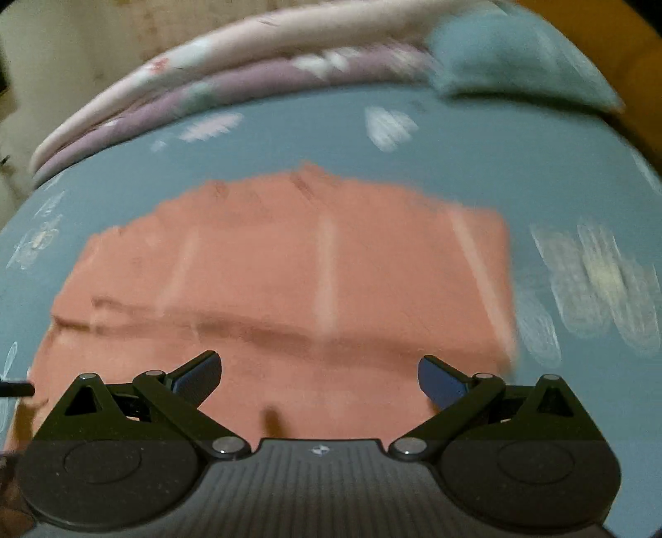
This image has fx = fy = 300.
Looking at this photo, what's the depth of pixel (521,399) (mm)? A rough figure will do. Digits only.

74

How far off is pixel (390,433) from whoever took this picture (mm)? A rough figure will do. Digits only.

160

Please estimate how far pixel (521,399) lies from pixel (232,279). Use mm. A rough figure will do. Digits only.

219

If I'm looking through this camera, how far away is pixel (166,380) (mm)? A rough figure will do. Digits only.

93

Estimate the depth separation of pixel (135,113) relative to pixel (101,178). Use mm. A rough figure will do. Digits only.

121

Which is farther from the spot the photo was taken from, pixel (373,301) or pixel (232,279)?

pixel (232,279)

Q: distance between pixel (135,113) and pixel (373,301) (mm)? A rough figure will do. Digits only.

944

